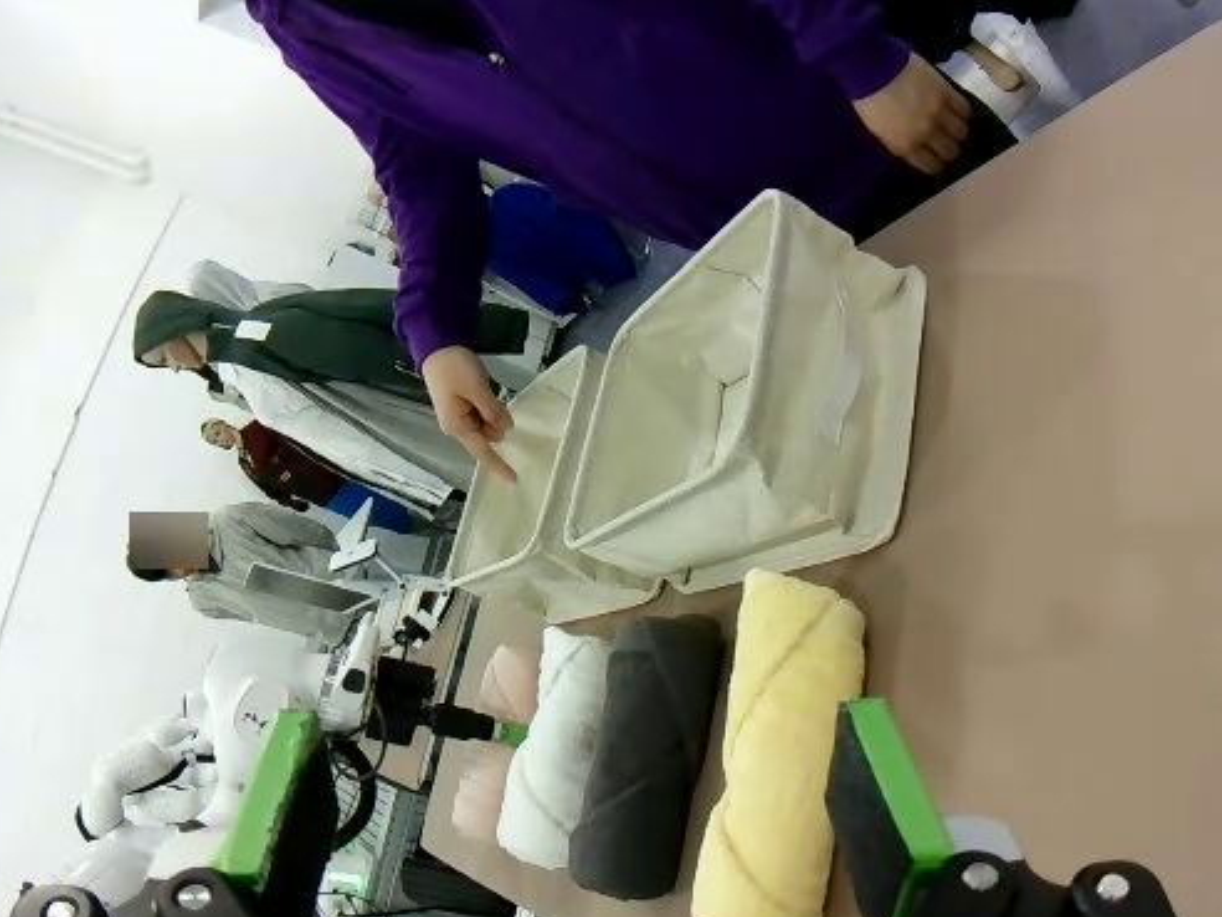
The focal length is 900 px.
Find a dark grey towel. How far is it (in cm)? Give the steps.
Pixel: (664, 667)
Opposite edges: (617, 895), (676, 620)
Apparent size = √((676 - 617)² + (895 - 620)²) = 281 px
True size ≈ 20.9 cm
Depth = focal length · true size / apparent size = 900 · 20.9 / 281 = 66.9 cm
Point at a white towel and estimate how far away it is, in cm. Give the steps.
Pixel: (542, 798)
Opposite edges: (529, 864), (578, 638)
Apparent size = √((578 - 529)² + (864 - 638)²) = 231 px
True size ≈ 20.7 cm
Depth = focal length · true size / apparent size = 900 · 20.7 / 231 = 80.6 cm
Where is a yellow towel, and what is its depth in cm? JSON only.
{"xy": [763, 866], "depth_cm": 46.5}
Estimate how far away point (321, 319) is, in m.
2.008
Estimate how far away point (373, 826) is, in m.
2.140
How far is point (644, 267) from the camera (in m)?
3.654
